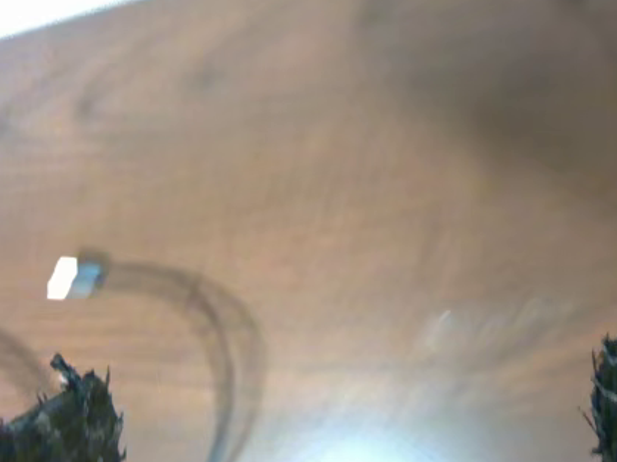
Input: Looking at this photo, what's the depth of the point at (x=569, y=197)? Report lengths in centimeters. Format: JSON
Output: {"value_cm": 27}
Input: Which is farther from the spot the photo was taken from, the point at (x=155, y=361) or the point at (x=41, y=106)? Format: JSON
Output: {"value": "point at (x=41, y=106)"}
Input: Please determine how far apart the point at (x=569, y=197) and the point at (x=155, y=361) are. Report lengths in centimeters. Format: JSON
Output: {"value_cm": 29}
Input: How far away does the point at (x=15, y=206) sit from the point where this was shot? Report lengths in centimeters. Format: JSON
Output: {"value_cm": 41}
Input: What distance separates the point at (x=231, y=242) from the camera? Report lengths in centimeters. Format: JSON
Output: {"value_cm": 34}
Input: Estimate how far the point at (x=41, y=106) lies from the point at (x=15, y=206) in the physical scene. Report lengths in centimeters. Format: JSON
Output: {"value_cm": 9}
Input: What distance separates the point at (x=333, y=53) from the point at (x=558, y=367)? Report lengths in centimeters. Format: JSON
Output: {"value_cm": 25}
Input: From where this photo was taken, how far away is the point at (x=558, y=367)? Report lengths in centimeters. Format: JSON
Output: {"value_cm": 26}
